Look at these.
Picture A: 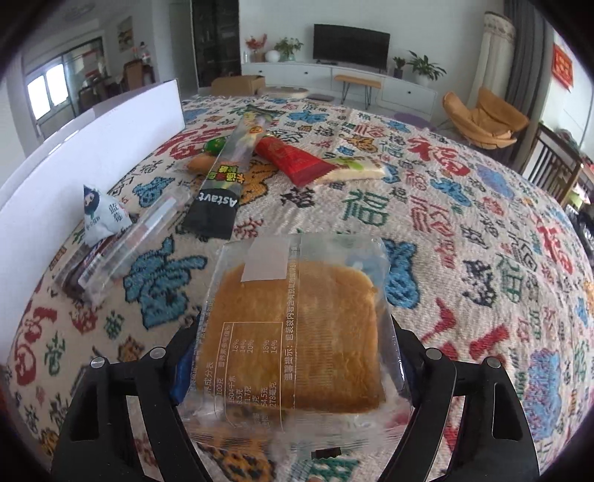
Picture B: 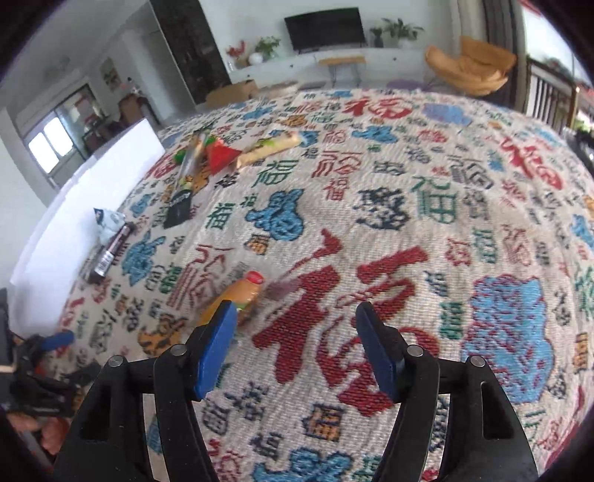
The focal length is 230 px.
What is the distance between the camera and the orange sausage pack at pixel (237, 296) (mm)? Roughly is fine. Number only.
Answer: 150
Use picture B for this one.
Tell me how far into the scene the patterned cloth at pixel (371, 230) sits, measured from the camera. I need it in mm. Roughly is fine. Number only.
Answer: 173
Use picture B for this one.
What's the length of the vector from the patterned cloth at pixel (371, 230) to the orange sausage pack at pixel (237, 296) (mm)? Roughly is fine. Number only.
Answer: 112
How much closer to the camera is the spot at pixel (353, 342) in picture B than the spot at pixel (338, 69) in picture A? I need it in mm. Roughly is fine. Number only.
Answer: 1848
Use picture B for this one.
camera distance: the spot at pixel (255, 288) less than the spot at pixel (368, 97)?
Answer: Yep.
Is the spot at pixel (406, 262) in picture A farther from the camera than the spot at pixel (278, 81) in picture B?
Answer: Nope.
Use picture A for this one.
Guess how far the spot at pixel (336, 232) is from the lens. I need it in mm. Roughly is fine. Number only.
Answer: 185
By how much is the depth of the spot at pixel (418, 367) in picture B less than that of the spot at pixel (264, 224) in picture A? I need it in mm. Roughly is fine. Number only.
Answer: 129
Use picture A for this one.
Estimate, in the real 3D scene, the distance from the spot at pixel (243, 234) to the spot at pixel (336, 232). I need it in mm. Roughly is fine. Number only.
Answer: 76
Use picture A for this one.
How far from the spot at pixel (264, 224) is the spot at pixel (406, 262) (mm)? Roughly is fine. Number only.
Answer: 120
